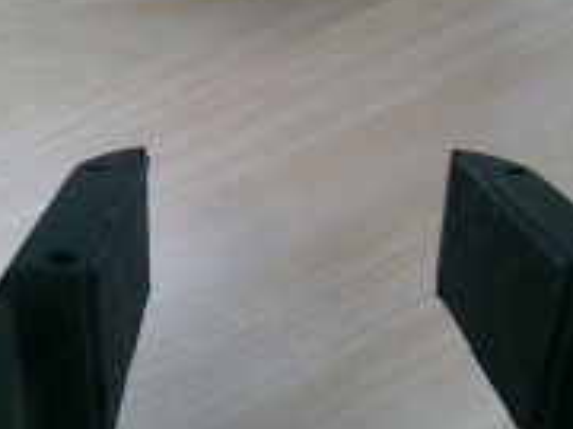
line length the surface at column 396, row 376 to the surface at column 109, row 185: 8.4 centimetres
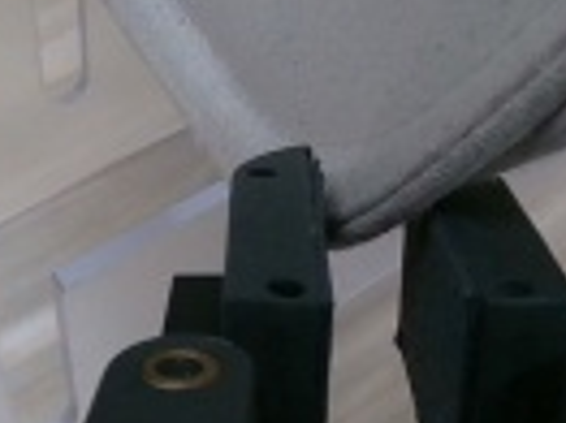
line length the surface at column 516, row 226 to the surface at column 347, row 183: 2.3 centimetres
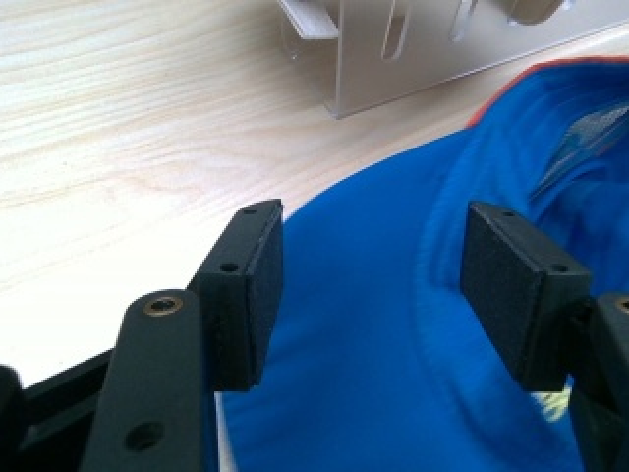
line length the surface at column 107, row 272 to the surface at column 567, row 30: 27.7 centimetres
